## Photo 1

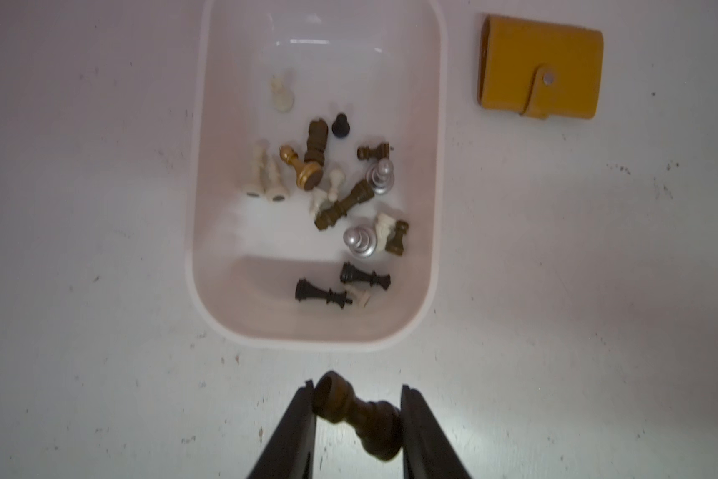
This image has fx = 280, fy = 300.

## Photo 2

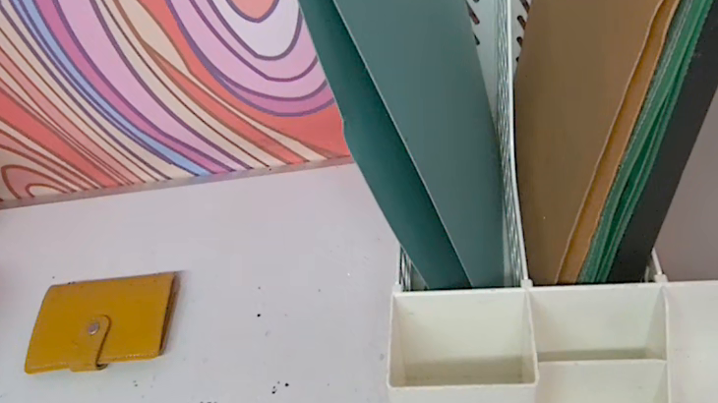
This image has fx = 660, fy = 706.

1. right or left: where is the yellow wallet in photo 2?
left
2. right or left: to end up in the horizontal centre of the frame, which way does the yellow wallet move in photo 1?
left
